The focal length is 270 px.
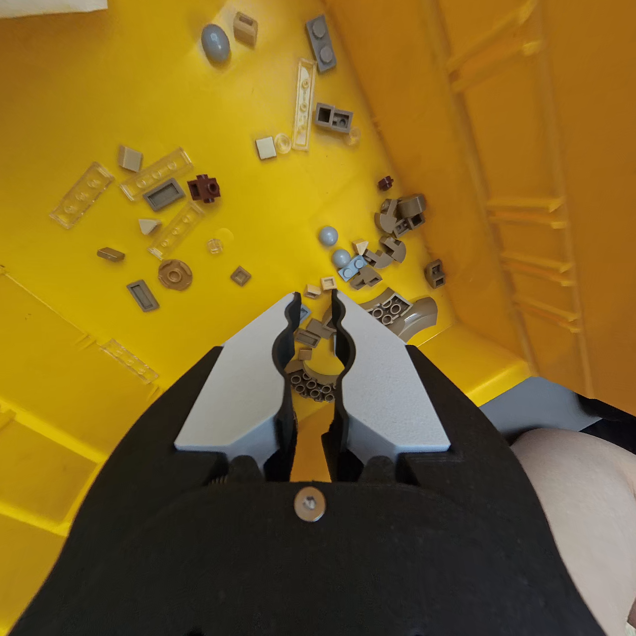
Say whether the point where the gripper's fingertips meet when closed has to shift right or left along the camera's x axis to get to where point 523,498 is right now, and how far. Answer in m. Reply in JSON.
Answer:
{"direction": "right", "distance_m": 0.042}

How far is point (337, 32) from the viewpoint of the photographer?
0.360 ft

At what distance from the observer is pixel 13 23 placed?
0.305ft

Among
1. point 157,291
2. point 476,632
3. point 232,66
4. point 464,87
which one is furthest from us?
point 157,291

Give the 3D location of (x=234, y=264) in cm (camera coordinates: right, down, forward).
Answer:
(-4.5, -2.8, 14.2)

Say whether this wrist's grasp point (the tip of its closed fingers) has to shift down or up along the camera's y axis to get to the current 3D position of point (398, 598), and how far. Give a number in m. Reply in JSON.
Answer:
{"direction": "down", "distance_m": 0.056}

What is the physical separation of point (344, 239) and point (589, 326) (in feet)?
0.354

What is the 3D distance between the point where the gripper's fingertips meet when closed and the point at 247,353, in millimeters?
71

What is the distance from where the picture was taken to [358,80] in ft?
0.385

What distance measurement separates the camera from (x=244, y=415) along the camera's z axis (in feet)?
0.232

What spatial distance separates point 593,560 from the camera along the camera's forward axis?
0.179m

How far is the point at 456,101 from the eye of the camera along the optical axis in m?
0.086

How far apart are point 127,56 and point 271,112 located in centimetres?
5.5

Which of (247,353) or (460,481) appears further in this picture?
(247,353)

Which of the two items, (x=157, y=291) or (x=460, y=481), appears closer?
(x=460, y=481)

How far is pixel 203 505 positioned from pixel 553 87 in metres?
0.119

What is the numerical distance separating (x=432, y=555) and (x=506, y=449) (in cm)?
3.3

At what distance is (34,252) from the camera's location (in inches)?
4.84

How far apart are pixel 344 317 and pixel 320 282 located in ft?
0.162

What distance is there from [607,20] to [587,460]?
292 mm

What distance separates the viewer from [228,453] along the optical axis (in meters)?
0.063

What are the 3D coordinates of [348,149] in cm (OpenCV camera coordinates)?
(1.5, -8.1, 12.8)

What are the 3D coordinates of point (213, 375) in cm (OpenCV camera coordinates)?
(-3.3, 1.8, 8.3)

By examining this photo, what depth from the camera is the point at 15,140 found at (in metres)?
0.106

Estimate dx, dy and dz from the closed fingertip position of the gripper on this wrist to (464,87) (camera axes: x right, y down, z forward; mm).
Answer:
(45, -56, -72)

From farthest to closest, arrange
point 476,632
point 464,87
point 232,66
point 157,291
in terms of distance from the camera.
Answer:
point 157,291, point 232,66, point 464,87, point 476,632

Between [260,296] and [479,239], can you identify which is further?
[260,296]
